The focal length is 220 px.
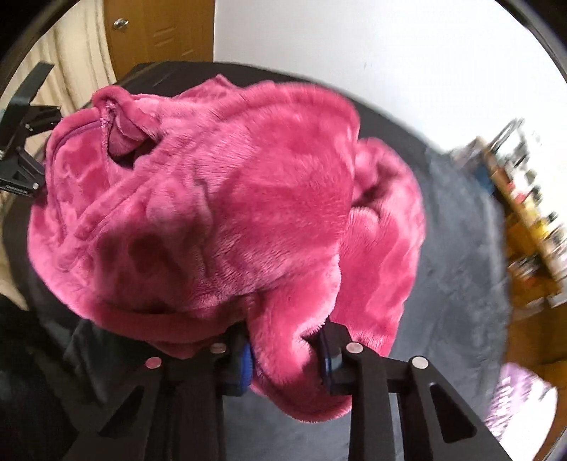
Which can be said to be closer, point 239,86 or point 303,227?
point 303,227

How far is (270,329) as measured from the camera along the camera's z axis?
8.1cm

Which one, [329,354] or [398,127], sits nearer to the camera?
[329,354]

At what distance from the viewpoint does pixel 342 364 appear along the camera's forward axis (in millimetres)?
71

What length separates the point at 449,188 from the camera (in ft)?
1.100

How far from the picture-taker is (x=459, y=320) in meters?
0.236

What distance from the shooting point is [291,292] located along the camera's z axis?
0.286 ft

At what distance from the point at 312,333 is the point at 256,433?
190 millimetres

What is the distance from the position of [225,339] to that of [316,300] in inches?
1.63

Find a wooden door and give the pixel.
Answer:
(159, 32)

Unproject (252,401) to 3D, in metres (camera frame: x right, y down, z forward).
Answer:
(-0.034, 0.159, 0.184)

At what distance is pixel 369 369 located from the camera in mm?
61

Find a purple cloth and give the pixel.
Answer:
(521, 400)

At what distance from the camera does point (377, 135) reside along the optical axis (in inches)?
13.75

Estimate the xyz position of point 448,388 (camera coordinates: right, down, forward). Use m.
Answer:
(0.054, 0.046, 0.045)

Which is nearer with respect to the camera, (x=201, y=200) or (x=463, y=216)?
(x=201, y=200)

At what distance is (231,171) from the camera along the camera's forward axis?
9.7cm

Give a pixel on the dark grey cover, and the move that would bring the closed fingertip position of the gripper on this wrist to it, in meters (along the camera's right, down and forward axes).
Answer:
[457,248], offset (0.284, -0.035, 0.150)

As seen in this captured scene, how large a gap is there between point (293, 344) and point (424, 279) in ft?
0.810

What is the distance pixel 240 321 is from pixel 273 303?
2.2cm
